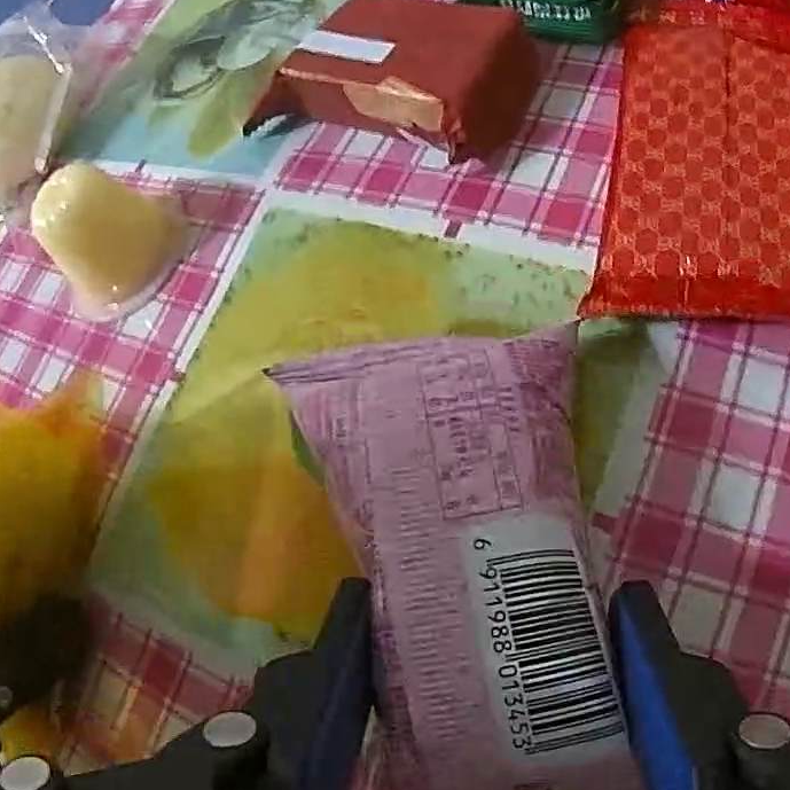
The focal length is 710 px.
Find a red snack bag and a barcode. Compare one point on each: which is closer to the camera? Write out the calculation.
Red snack bag: pixel (713, 216), depth ~ 15.5 cm
Barcode: pixel (566, 687), depth ~ 9.7 cm
Comparison: 9.7 < 15.5
Answer: barcode
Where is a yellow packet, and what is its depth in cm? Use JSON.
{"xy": [6, 485], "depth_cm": 13.2}
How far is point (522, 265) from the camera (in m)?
0.173
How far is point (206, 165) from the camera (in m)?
0.208
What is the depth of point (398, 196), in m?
0.188
